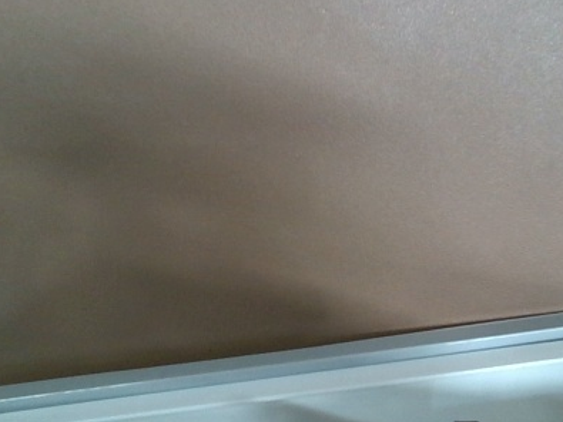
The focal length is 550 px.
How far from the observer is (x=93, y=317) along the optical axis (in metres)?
0.213

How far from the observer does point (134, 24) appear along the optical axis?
0.585 ft

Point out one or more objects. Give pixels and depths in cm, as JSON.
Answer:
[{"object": "drawer", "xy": [298, 409], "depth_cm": 18.5}]

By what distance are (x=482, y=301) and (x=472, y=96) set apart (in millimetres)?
76

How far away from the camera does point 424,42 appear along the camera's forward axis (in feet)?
0.567

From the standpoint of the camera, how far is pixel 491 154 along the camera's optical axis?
0.182 metres

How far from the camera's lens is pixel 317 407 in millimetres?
184

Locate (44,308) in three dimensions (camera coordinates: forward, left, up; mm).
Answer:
(213, 88, -37)

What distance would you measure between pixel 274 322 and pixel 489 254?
83 millimetres

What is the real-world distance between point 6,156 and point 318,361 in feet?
0.419

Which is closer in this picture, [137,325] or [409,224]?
[409,224]

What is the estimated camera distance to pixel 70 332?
8.51 inches

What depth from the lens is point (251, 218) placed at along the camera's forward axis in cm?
19.6

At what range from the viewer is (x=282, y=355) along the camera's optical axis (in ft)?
0.656

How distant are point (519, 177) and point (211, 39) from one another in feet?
0.368

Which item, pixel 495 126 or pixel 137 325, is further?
pixel 137 325

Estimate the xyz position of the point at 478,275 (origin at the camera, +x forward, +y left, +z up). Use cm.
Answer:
(19.7, -7.2, -2.4)
